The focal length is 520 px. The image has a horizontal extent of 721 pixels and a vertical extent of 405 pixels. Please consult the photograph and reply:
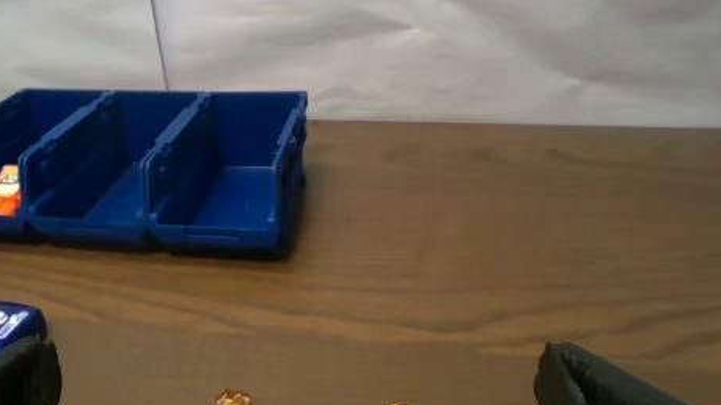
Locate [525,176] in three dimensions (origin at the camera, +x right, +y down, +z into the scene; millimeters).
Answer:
(153, -25, 503)

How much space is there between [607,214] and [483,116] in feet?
0.621

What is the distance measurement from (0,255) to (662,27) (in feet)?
2.101

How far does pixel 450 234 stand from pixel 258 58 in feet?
1.000

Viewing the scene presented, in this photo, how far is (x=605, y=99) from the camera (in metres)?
0.576

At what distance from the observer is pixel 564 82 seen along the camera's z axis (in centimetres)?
56.7

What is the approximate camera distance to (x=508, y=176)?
50.3cm

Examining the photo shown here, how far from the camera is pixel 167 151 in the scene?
375mm

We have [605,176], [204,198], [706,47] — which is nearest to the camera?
[204,198]

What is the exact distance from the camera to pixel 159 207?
36.7 centimetres

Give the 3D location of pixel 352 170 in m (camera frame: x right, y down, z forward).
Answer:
(-0.009, -0.032, 0.511)

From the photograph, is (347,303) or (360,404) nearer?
(360,404)

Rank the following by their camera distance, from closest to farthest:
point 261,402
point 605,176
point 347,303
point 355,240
point 261,402 → point 347,303 → point 355,240 → point 605,176

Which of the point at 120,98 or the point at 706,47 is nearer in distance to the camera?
the point at 120,98

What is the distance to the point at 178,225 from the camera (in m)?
0.397

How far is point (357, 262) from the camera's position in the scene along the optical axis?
1.280ft

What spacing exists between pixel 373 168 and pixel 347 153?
41mm

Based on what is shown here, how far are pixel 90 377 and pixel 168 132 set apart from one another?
0.189 metres

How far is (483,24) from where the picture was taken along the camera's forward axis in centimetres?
53.9

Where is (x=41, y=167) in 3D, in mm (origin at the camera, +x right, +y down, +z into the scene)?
(-248, -27, 374)

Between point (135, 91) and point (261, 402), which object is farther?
point (135, 91)

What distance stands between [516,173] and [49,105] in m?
0.466

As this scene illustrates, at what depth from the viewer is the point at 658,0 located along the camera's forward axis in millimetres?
520
